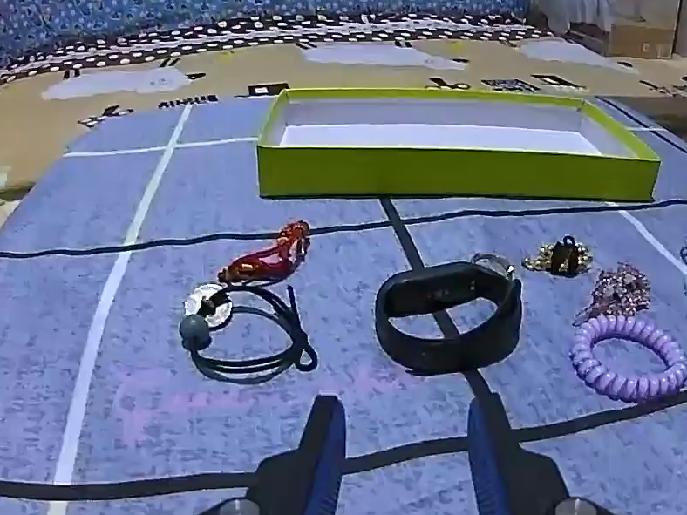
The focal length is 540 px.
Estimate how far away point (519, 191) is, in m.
0.35
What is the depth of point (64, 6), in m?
1.13
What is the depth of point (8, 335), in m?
0.20
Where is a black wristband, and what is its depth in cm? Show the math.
Position in the image: (433, 287)
Edge pixels: (376, 329), (521, 306)
Apparent size = sqrt((521 - 376)^2 + (329 - 306)^2) = 147 px
Real size ≈ 6.2 cm
Distance = focal length * real size / apparent size = 540 * 6.2 / 147 = 22.8 cm
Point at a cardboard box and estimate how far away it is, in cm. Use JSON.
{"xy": [622, 16], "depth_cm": 126.6}
